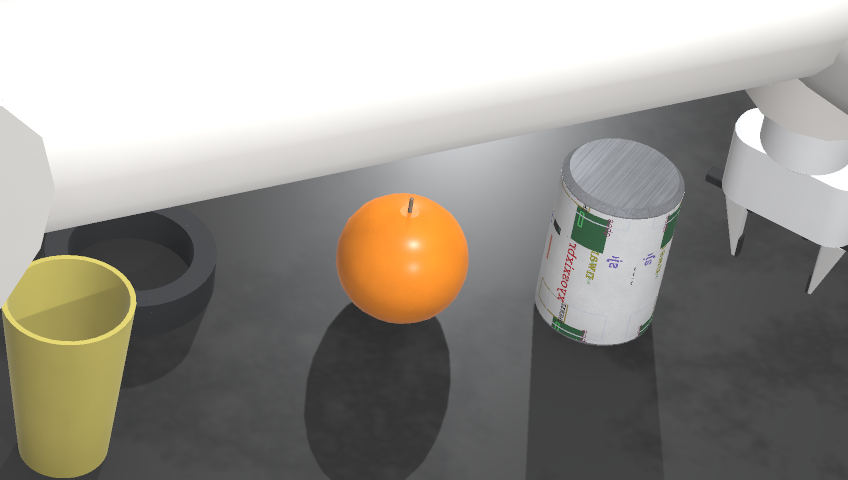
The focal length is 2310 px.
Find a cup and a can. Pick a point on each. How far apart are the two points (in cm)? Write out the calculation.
Cup: pixel (67, 373), depth ≈ 121.1 cm
Can: pixel (608, 241), depth ≈ 135.4 cm
Gap across the image ≈ 30.4 cm
Depth gap = 135.4 - 121.1 = 14.3 cm
Total distance = √(gap across the image² + depth gap²) = √(30.4² + 14.3²) = 33.6 cm
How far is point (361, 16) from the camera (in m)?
0.87
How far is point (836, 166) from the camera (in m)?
1.21
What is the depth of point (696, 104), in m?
1.62
